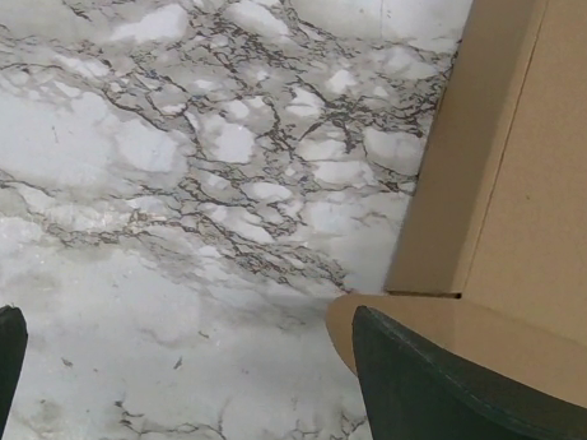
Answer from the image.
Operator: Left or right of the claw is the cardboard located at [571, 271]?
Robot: Confirmed: right.
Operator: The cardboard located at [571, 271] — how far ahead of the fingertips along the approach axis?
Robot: About 2.5 inches.
